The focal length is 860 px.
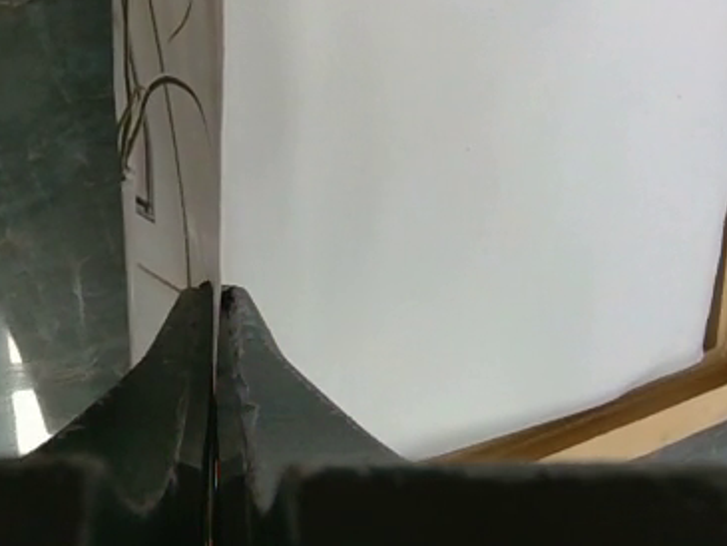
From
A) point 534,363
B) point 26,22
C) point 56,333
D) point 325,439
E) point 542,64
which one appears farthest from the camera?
point 534,363

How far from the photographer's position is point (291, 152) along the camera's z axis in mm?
211

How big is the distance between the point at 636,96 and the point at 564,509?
0.807ft

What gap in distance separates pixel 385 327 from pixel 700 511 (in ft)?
0.682

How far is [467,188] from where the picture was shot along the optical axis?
24.2cm

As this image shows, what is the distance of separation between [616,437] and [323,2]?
0.574 feet

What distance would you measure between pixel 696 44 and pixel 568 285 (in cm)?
8.0

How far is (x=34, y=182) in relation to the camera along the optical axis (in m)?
0.182

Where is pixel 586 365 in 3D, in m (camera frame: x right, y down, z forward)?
(0.069, 0.029, 0.292)

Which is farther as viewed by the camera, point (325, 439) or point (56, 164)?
point (56, 164)

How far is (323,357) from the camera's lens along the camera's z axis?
9.31 inches

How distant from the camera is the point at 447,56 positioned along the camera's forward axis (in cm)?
22.4

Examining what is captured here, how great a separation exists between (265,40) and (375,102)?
0.035 metres

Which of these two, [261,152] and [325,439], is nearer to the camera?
[325,439]

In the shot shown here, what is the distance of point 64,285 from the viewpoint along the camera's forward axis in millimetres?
194

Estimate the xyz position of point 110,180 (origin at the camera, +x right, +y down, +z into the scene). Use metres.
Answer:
(-0.059, -0.021, 0.192)

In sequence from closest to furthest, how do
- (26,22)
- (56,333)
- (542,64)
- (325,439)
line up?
(325,439) → (26,22) → (56,333) → (542,64)

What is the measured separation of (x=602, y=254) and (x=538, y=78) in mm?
64

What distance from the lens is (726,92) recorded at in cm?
28.2

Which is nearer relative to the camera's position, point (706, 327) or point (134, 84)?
point (134, 84)

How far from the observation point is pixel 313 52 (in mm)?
205

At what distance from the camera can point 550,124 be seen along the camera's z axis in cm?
25.0

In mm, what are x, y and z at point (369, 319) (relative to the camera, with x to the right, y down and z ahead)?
(1, 13, 240)
